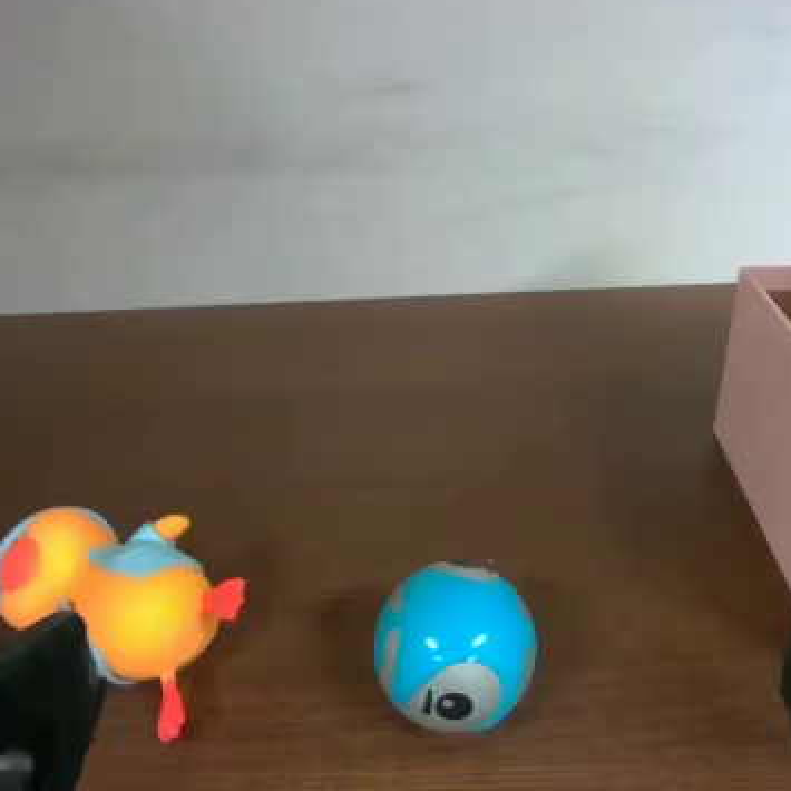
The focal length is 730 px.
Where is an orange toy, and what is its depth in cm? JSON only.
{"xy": [137, 589], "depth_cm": 27.3}
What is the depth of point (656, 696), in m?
0.278
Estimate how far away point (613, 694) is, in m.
0.280
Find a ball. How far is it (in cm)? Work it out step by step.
Location: (453, 625)
Endpoints: (455, 564), (455, 731)
Apparent size = 731 − 564 = 167 px
Real size ≈ 5.6 cm
Depth = focal length × real size ÷ apparent size = 730 × 5.6 ÷ 167 = 24.5 cm
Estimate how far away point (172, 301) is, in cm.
62.6
